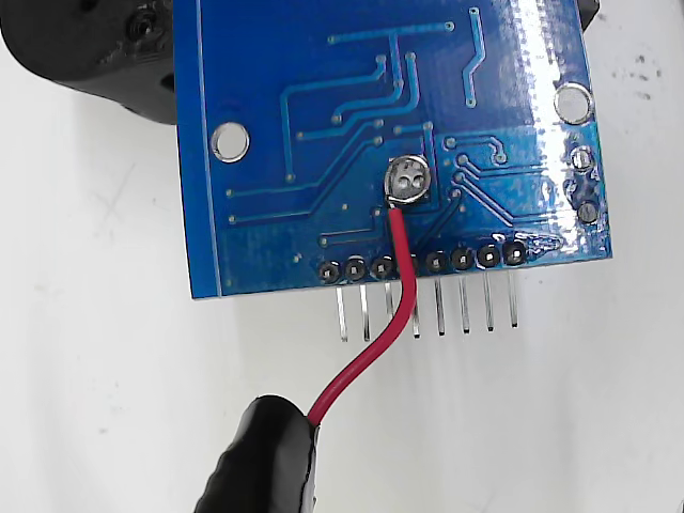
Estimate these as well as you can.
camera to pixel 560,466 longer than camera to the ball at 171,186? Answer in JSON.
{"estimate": null}

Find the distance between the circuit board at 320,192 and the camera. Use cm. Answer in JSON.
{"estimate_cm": 14.7}

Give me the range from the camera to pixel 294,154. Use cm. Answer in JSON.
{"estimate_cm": 14.7}

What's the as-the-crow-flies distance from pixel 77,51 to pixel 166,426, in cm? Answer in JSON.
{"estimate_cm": 13.3}

